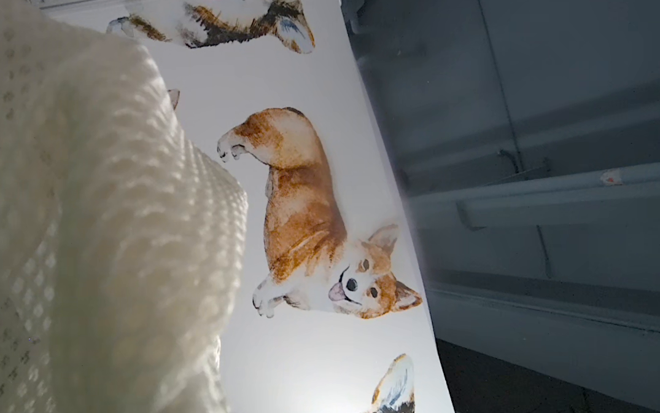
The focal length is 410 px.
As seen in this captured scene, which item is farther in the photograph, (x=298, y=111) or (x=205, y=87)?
(x=298, y=111)

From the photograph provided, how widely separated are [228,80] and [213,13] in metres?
0.116

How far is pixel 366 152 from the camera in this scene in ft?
2.682

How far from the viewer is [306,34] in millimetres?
785

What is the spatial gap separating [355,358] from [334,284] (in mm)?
125

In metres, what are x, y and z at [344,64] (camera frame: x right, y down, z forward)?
(0.019, -0.252, 0.815)

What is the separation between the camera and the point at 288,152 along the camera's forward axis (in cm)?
74.6

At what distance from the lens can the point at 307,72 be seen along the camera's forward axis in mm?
778

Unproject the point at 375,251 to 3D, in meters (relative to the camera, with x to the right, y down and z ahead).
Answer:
(0.073, 0.076, 0.801)

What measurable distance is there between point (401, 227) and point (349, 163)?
15.0cm

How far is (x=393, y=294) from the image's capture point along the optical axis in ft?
2.645

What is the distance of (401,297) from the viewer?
2.666 ft

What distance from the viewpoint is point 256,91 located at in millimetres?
729

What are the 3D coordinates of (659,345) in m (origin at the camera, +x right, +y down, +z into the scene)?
(1.224, 0.505, 1.990)

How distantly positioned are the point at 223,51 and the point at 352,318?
1.637 ft

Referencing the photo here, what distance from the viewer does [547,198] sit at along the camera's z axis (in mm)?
2123

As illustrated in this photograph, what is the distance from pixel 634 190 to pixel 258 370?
161.8 centimetres

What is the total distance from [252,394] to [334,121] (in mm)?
474

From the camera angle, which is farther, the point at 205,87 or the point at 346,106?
the point at 346,106

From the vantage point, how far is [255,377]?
0.675 meters
